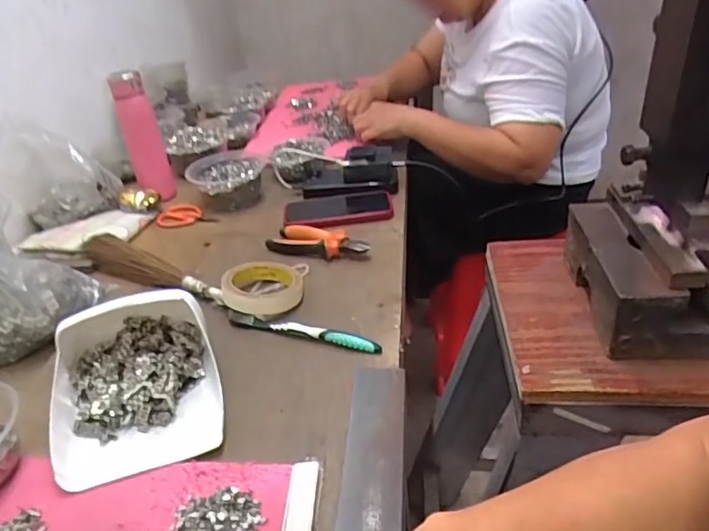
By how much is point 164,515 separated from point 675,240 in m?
0.588

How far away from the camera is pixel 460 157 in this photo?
1003mm

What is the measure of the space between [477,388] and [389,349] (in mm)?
423

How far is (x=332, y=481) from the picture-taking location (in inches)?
17.95

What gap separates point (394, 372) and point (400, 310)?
11.2cm

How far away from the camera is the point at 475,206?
108.7 centimetres

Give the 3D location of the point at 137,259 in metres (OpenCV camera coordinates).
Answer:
(-0.297, -0.009, 0.740)

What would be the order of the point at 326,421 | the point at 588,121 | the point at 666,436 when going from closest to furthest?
the point at 666,436 → the point at 326,421 → the point at 588,121

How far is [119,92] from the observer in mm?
878

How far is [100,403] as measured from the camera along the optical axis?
51.0cm

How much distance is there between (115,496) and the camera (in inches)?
17.57

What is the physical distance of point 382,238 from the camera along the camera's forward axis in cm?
78.5

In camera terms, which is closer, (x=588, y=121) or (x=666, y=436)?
(x=666, y=436)

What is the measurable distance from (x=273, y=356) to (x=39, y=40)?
0.796 meters

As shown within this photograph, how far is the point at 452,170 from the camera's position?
39.21 inches

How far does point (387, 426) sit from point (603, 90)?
84.9 cm

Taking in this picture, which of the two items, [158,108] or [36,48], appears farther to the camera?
[158,108]

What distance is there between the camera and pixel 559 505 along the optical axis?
1.135 ft

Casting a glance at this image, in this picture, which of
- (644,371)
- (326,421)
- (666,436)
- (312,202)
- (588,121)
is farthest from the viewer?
(588,121)

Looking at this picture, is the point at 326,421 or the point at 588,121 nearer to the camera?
the point at 326,421

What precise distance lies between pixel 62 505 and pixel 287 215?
1.812 feet

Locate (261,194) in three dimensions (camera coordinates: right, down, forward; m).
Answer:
(-0.162, -0.122, 0.948)

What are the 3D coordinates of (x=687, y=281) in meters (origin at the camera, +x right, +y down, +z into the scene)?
(0.318, 0.015, 0.558)
